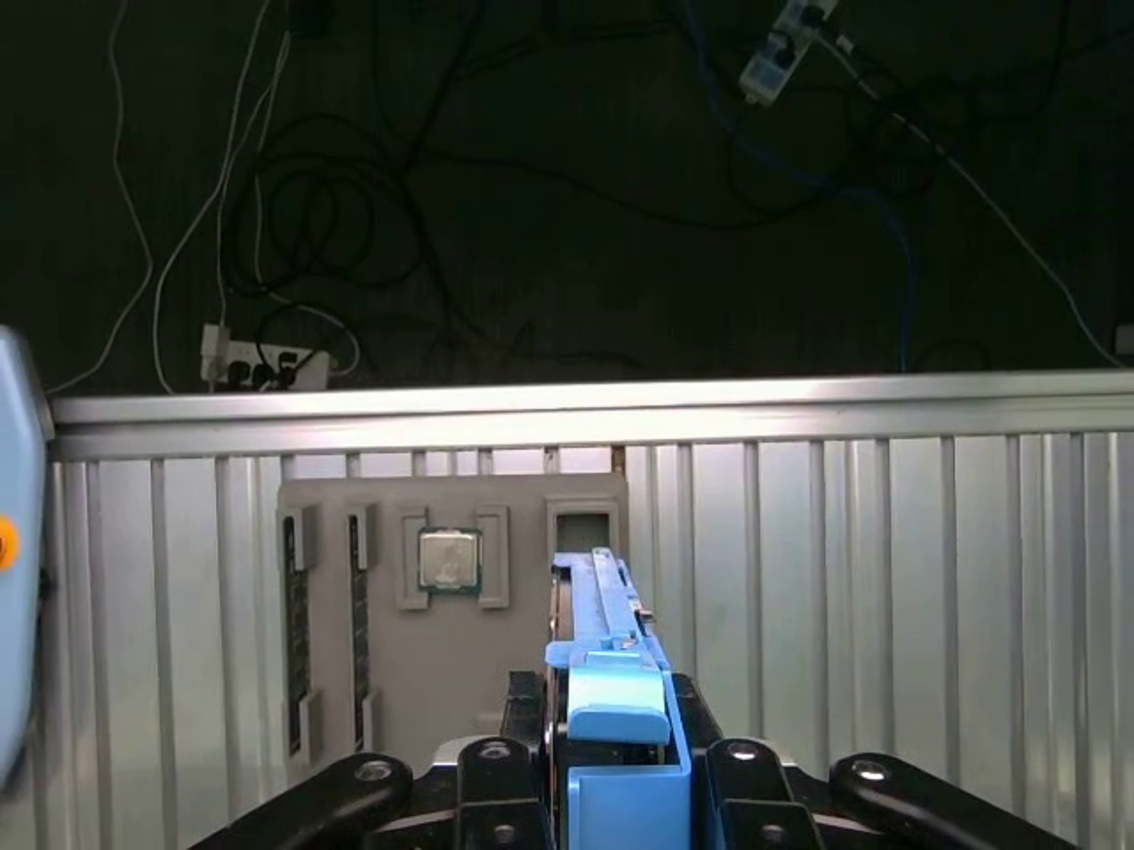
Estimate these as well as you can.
**Can the hand, opened 2.7 inches, get around the square silver chip?**
yes

**If I'm looking through this camera, how far away is the square silver chip? I need it in inches. No need to be exact.**
I'd estimate 16 inches.

